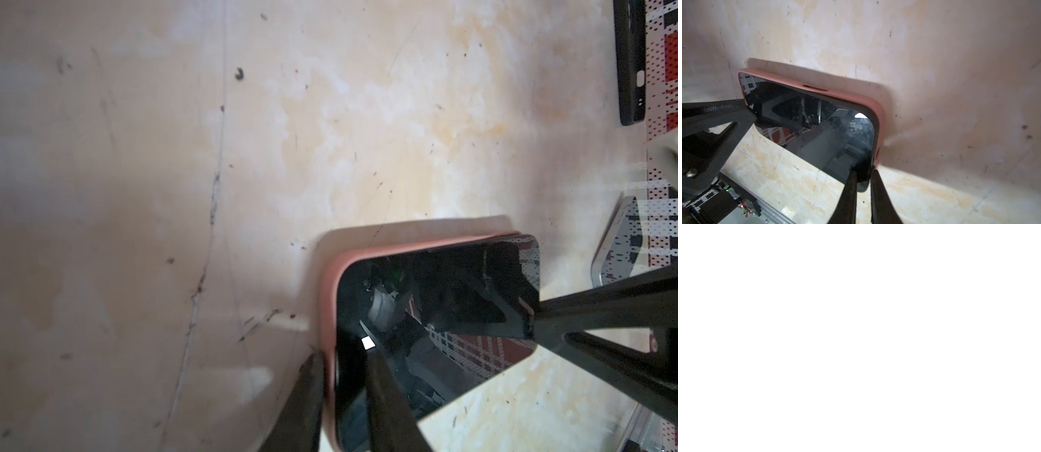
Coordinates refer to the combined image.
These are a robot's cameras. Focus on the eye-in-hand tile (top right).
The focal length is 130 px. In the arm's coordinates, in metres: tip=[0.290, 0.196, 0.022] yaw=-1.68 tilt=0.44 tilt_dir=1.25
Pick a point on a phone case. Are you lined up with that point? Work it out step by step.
Phone case: at (857, 98)
Spot straight below the gripper: (862, 180)
Error right in the image ≈ -0.007 m
Error up in the image ≈ 0.058 m
Image right, in the arm's axes = (cos(yaw), sin(yaw)) = (cos(-1.68), sin(-1.68)) = (-0.109, -0.994)
Image up, in the arm's axes = (-sin(yaw), cos(yaw)) = (0.994, -0.109)
Move = error right · image right + error up · image up = -0.007 · (-0.109, -0.994) + 0.058 · (0.994, -0.109) = (0.058, 0.001) m
Goal = tip + move = (0.290, 0.196) + (0.058, 0.001) = (0.348, 0.197) m
Distance to move = √(0.058² + 0.001²) = 0.058 m
Lined up (within 0.02 m)? 0.058 ≥ 0.02, so no
